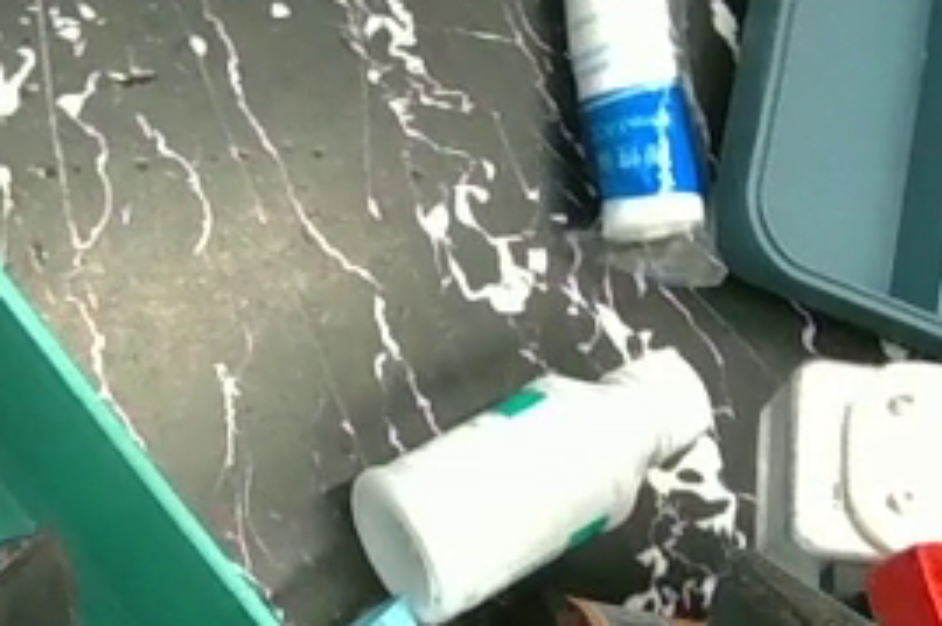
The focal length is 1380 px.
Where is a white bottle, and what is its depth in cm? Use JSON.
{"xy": [467, 515], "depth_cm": 34.6}
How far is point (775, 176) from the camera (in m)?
0.438
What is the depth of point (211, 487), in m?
0.364
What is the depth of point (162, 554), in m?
0.260
